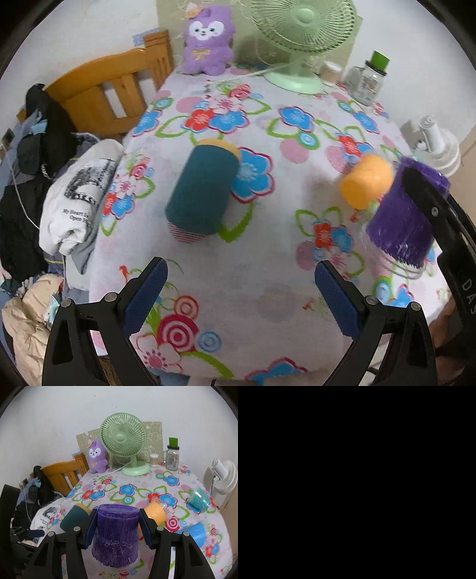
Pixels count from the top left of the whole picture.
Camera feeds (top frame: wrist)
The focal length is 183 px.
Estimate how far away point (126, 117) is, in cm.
58.4
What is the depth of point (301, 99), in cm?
36.8
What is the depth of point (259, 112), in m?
0.332
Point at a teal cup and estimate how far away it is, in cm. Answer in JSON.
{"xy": [201, 190], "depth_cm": 19.3}
